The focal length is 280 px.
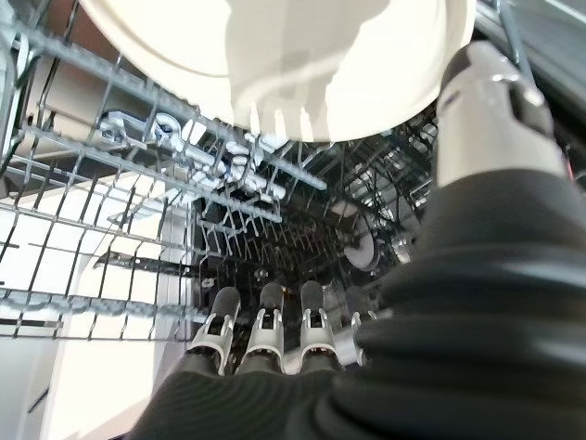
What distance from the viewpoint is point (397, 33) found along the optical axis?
161 millimetres

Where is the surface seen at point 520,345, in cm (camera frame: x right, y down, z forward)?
(3.5, 1.9, 4.3)

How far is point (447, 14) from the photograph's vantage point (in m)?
0.143

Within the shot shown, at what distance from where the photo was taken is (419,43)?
16.0 cm

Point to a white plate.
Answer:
(274, 52)

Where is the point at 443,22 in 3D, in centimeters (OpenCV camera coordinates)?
(7.6, -10.0, 14.7)

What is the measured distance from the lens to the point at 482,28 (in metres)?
0.238

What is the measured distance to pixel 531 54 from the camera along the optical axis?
8.19 inches

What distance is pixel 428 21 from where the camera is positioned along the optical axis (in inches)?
5.88

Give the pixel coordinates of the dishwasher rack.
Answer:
(183,163)

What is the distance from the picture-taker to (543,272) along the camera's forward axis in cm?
4.7

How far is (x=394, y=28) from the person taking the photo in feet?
0.522
